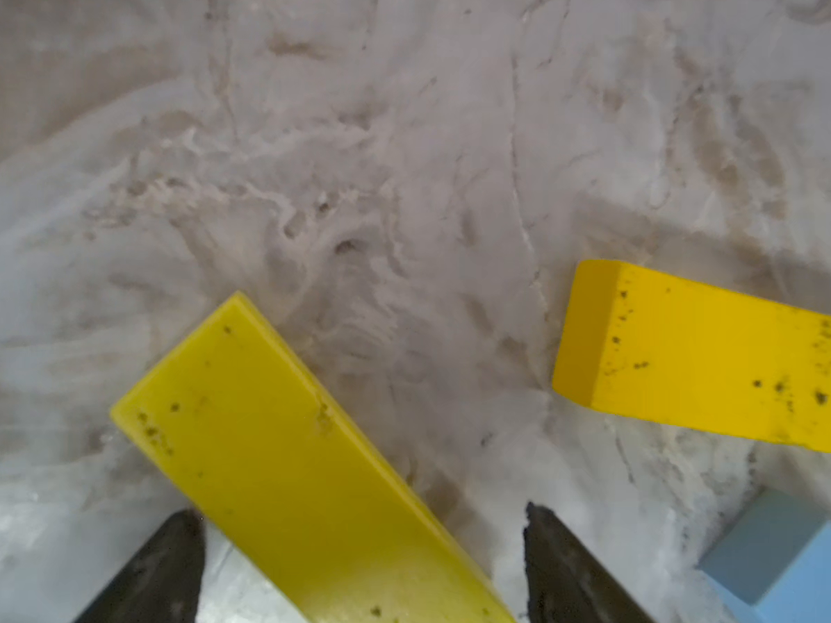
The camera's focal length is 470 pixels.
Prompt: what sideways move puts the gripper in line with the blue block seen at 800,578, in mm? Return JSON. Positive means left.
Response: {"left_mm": -107}

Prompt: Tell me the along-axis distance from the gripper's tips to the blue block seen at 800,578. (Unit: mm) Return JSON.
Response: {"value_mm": 8}

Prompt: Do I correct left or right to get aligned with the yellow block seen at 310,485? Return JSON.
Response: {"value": "left"}

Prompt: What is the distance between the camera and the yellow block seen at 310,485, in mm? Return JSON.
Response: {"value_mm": 92}

